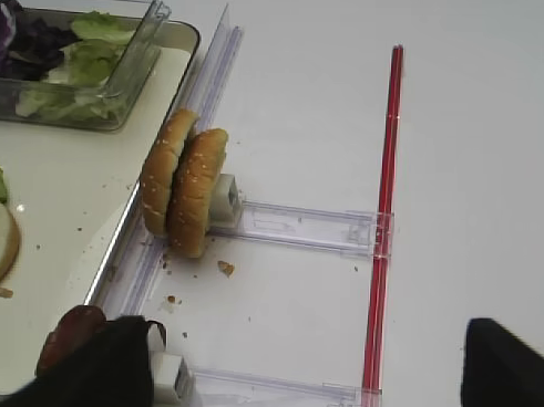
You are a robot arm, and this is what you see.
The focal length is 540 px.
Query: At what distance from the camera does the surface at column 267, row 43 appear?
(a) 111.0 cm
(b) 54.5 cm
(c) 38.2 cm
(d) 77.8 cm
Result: b
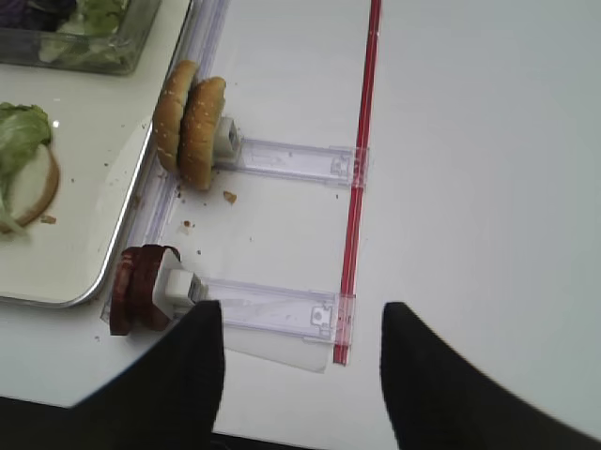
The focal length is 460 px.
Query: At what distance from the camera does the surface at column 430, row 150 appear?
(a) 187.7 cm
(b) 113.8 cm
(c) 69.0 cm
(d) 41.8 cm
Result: d
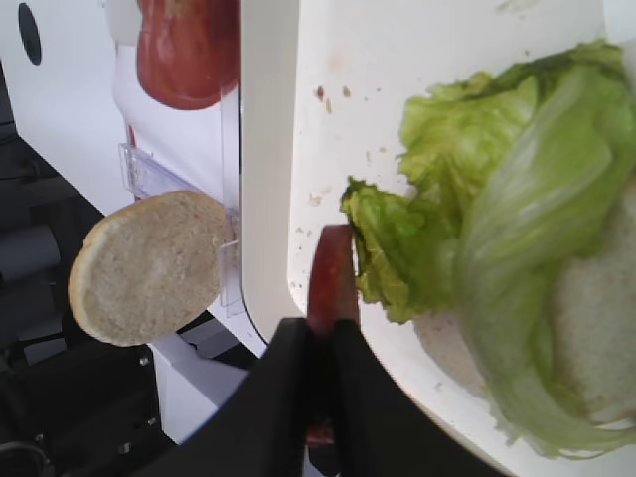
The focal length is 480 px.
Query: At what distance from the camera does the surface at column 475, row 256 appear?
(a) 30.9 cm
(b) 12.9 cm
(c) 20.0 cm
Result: b
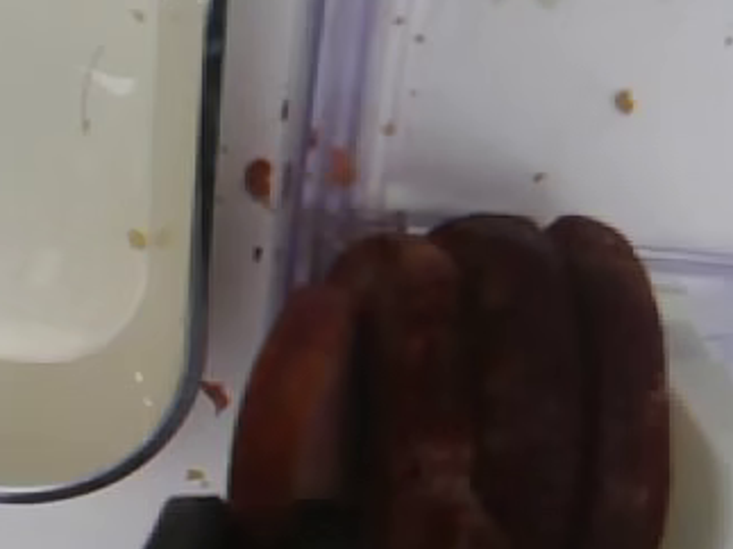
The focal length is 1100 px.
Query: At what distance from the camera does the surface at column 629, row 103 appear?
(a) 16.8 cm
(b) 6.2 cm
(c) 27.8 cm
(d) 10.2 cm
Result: a
